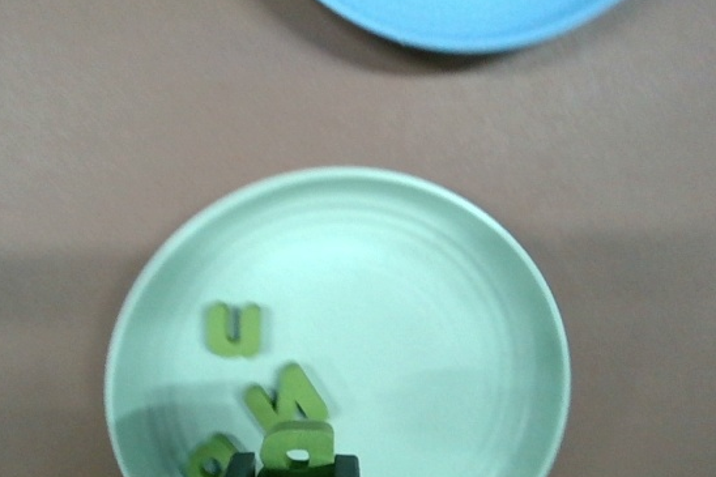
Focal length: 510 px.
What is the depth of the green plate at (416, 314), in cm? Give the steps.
Real size ≈ 19.1 cm
Edges: (112, 335), (568, 364)
Apparent size = √((568 − 112)² + (364 − 335)²) = 457 px
Distance from the camera = focal length × real size ÷ apparent size = 510 × 19.1 ÷ 457 = 21.3 cm
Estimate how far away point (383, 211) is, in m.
0.210
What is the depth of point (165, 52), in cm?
20.5
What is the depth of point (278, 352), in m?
0.231
